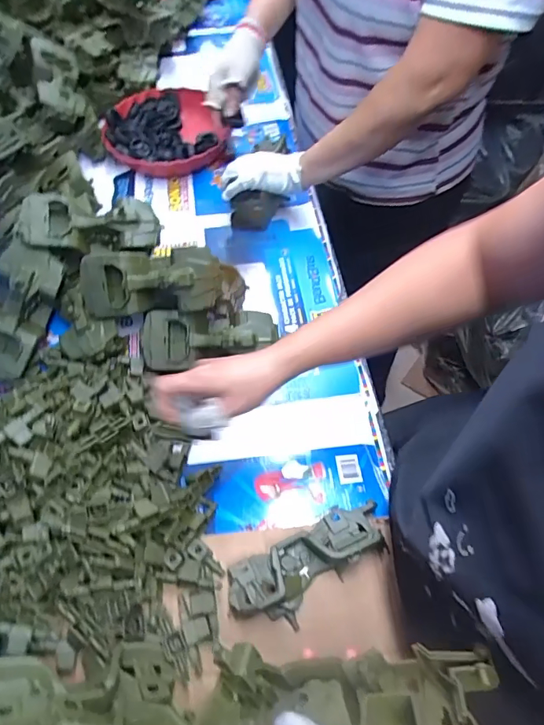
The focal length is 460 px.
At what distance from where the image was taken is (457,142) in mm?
699

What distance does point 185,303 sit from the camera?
1.841 ft

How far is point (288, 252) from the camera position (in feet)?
2.388

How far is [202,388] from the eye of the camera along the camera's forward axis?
1.297 ft

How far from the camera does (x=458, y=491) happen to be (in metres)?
0.279

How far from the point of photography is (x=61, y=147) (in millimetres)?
813

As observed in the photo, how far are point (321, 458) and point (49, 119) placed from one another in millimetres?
755

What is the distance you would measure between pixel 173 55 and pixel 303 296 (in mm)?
786

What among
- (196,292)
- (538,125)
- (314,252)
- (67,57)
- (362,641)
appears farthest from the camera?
(538,125)

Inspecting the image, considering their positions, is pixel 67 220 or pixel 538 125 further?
pixel 538 125

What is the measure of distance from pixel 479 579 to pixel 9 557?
17.21 inches

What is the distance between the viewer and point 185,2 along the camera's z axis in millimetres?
1070

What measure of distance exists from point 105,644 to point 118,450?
0.620ft

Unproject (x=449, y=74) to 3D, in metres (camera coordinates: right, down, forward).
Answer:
(0.193, -0.315, 0.516)

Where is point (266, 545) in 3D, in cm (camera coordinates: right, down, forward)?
(-0.6, 20.9, 51.4)

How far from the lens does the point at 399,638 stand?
45.6 centimetres

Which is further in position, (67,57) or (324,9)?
(67,57)

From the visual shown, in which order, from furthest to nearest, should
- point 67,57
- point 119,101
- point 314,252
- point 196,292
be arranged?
point 119,101
point 67,57
point 314,252
point 196,292

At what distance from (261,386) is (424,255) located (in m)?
0.180

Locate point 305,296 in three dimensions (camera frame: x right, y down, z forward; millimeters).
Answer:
(50, -100, 701)

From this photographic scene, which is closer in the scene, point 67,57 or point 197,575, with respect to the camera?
point 197,575

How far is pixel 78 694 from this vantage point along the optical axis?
35.4 cm

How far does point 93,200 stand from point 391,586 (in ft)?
2.277
